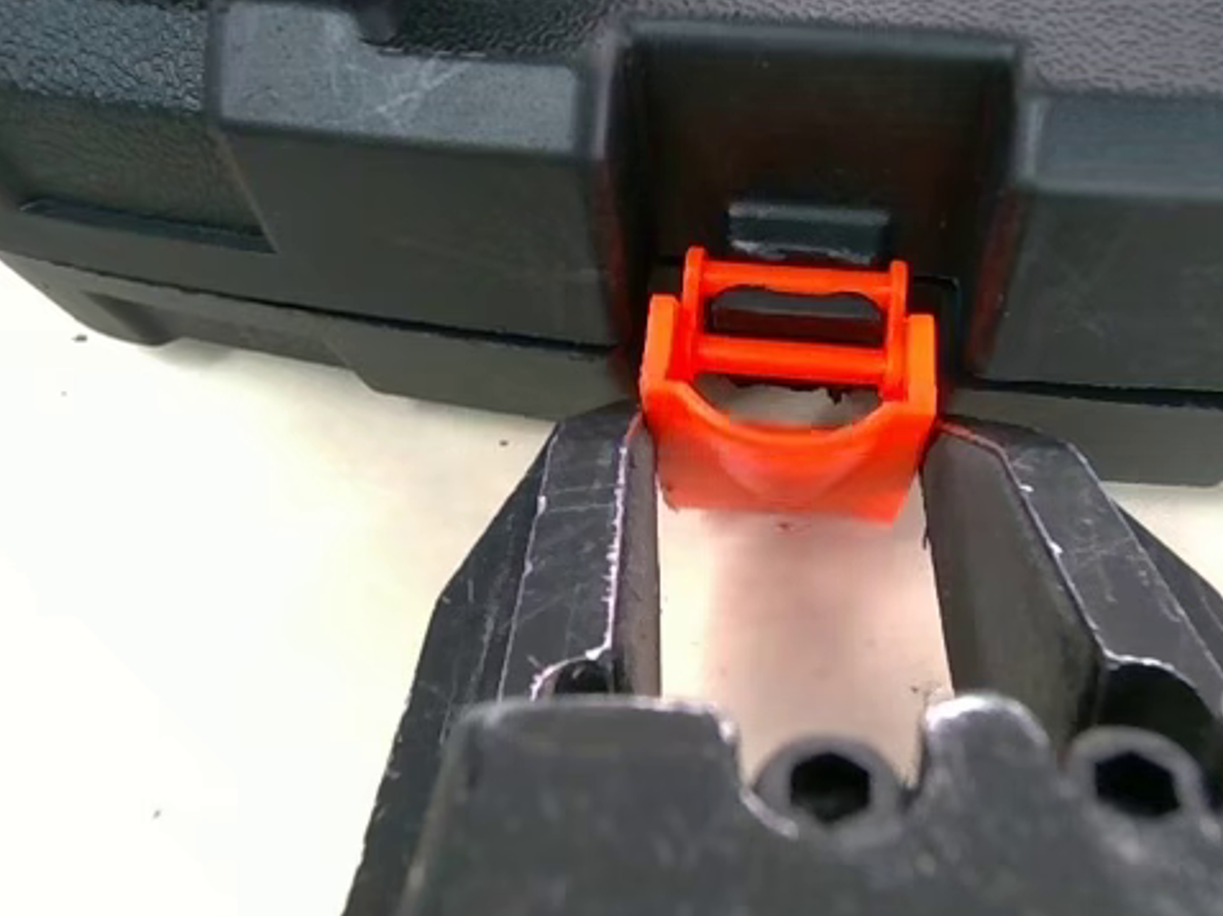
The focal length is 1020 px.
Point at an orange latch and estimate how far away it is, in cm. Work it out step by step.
Position in the image: (720, 464)
Edges: (640, 375), (934, 394)
Apparent size = √((934 - 640)² + (394 - 375)²) = 295 px
Real size ≈ 2.7 cm
Distance = focal length × real size / apparent size = 1020 × 2.7 / 295 = 9.3 cm
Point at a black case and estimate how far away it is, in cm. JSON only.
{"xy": [1175, 80], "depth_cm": 8.3}
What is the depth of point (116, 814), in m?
0.113
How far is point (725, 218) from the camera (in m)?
0.101
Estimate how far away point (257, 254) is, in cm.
10.5
